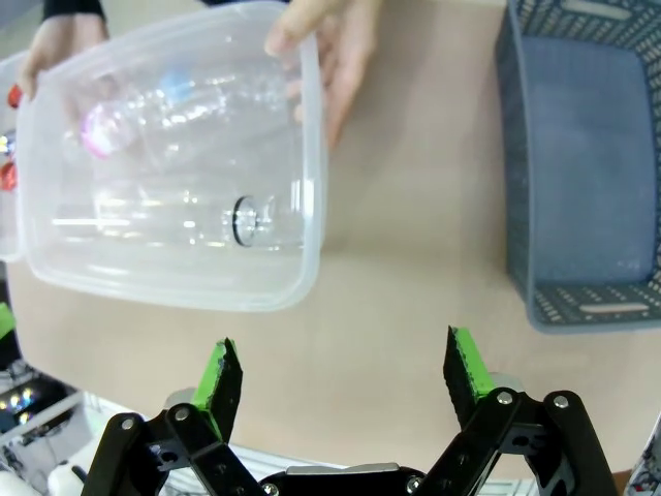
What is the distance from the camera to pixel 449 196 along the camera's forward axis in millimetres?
385

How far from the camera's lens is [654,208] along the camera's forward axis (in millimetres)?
324

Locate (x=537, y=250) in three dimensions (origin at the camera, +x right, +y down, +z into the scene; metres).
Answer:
(0.226, -0.005, 0.368)

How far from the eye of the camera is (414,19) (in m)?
0.362

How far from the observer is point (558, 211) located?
35.6cm

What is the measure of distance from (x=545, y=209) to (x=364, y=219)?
204 mm

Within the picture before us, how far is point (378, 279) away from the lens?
416mm

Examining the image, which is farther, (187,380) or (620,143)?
(187,380)

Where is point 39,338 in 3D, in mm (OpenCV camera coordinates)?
(-589, 168, 582)

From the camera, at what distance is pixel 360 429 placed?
1.468 ft

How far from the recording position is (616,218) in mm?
340

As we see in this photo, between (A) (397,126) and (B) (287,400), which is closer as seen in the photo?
(A) (397,126)

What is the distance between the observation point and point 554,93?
13.22 inches

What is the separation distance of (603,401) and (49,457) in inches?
132.75

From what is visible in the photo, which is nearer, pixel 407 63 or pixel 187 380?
pixel 407 63

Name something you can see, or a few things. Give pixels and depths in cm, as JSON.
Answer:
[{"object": "lattice basket", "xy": [590, 156], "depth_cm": 33.7}]

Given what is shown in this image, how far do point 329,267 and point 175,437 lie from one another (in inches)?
13.51

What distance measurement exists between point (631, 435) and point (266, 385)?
53.3 centimetres
